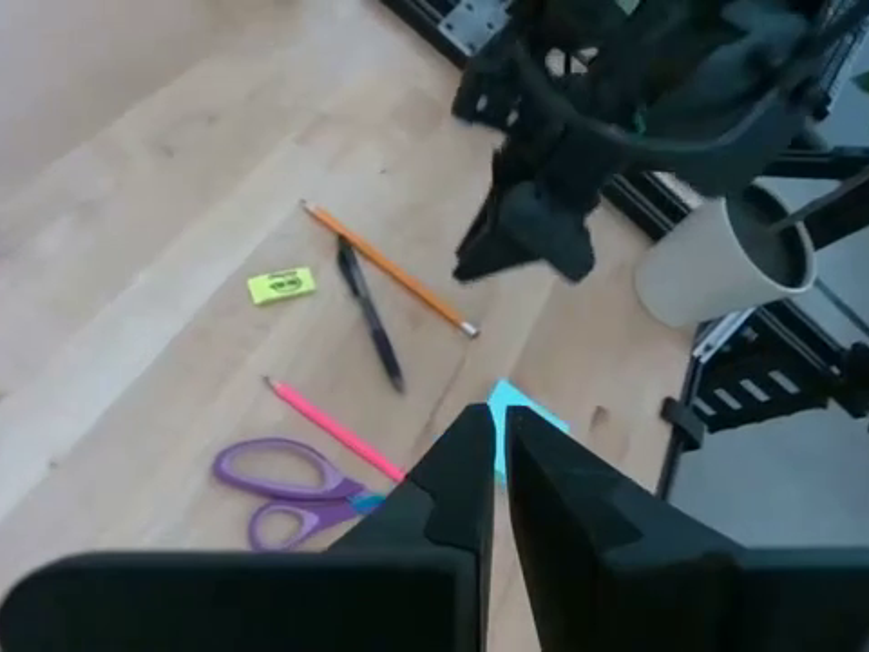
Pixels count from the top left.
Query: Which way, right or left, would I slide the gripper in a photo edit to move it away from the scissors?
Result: right
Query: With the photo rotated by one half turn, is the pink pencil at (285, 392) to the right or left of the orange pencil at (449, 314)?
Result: right
